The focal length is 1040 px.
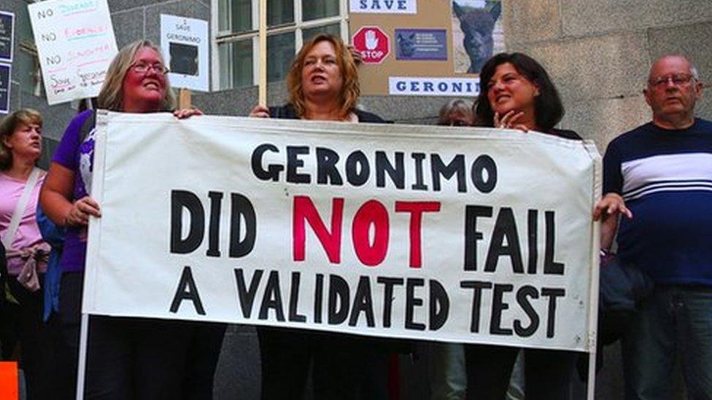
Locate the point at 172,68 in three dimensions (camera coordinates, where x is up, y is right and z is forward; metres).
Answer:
(0.80, -1.10, 6.27)

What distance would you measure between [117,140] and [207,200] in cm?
41

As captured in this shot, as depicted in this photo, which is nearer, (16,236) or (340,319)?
(340,319)

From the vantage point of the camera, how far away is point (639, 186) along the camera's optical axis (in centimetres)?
456

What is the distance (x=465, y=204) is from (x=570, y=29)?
2.27 meters

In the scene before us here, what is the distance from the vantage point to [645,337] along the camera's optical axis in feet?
14.7

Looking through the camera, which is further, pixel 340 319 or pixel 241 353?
pixel 241 353

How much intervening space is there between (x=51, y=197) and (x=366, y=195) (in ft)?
4.02

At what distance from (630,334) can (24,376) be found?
3.06 meters

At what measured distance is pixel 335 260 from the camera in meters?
4.05

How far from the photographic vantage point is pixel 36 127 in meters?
5.69

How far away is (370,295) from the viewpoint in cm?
404

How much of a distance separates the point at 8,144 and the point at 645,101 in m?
3.45

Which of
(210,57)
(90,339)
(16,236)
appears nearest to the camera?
(90,339)

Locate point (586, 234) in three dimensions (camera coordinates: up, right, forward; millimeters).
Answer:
(-135, 910, 4105)

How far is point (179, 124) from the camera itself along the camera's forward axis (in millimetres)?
4070

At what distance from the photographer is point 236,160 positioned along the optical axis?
13.4ft

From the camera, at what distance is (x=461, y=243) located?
4.10 metres

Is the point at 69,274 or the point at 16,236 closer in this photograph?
the point at 69,274

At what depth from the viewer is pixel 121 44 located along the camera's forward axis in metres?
8.15

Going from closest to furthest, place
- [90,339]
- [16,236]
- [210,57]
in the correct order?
[90,339] < [16,236] < [210,57]

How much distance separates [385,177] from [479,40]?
2.07m

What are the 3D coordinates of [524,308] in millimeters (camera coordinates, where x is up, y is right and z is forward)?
(-424, 656, 4062)
